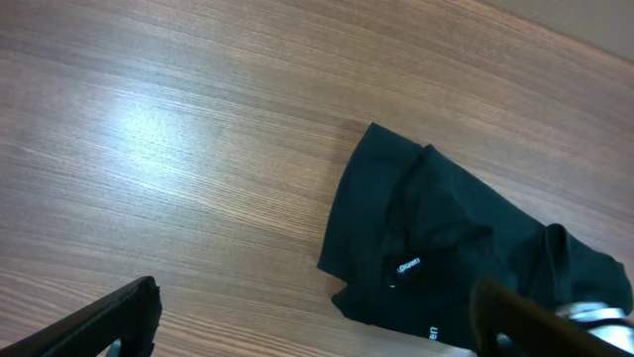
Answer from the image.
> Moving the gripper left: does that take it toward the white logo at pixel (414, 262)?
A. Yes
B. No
B.
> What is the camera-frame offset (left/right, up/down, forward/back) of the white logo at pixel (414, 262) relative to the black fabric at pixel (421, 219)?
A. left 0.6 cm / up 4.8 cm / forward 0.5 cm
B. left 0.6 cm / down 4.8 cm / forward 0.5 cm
B.
